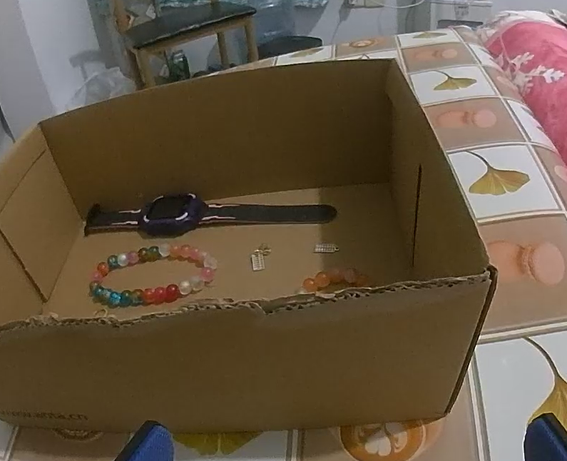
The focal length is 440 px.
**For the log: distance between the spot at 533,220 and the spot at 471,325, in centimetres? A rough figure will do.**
Around 18 centimetres

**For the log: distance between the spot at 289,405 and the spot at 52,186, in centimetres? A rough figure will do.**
Around 29 centimetres

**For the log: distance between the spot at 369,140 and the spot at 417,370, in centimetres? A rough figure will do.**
Around 21 centimetres

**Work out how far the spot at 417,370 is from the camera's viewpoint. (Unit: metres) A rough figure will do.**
Around 0.17 metres

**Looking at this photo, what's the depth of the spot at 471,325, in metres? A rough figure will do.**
Around 0.15 metres

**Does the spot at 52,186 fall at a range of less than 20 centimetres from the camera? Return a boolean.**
False

